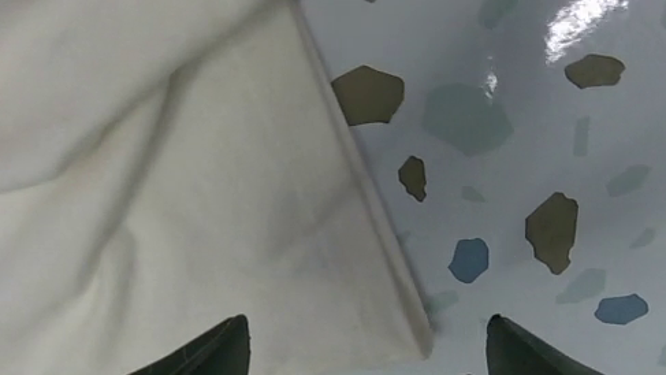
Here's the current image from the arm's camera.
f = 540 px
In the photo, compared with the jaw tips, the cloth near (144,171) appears higher.
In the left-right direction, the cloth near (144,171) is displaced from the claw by 0.066 metres to the left.
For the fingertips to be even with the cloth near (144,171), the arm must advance 0.041 metres.
